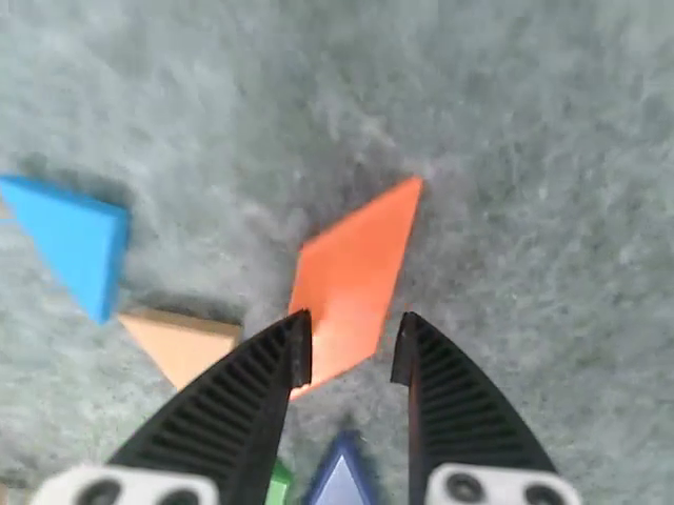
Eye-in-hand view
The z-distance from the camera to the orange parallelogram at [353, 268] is 12.5cm.
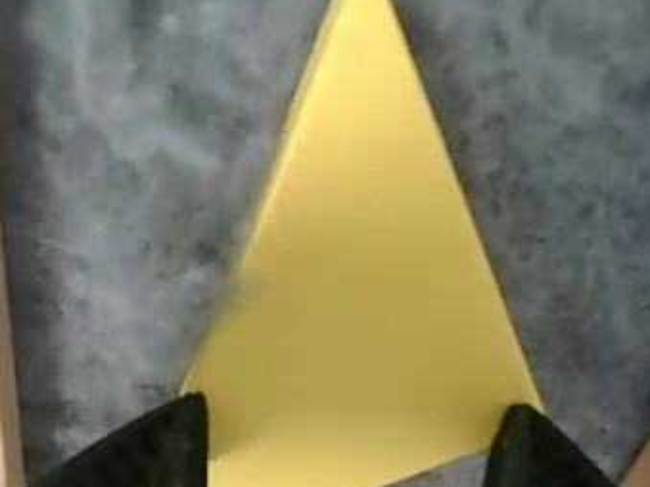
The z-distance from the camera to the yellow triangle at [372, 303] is 11.3cm.
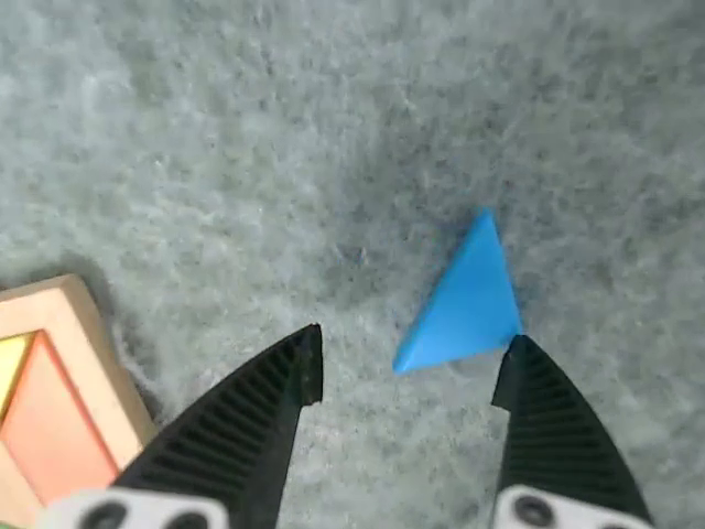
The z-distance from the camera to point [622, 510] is 7.5cm.
